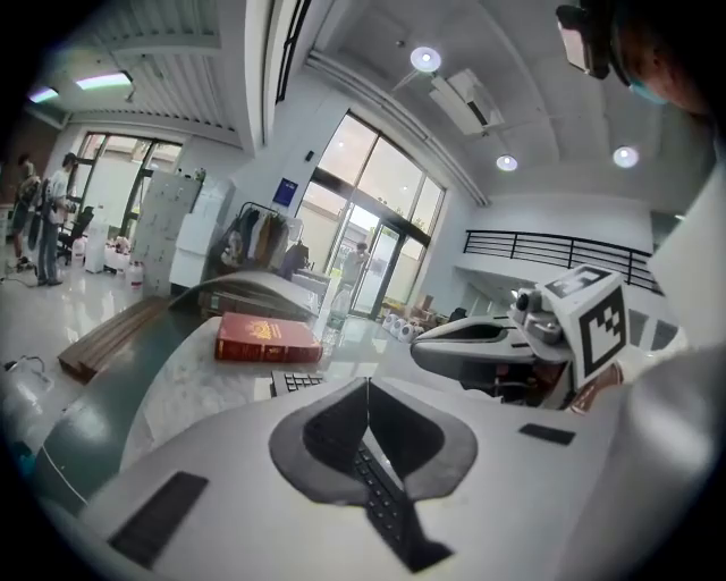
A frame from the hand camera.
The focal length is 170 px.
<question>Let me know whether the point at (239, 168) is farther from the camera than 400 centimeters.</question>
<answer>no</answer>
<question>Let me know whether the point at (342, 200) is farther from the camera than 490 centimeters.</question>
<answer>no</answer>
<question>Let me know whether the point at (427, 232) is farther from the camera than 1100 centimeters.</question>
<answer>no</answer>
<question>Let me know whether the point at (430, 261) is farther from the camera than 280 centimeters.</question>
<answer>yes</answer>
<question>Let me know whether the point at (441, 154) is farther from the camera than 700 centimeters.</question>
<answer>no</answer>
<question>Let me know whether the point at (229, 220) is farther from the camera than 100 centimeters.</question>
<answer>yes</answer>
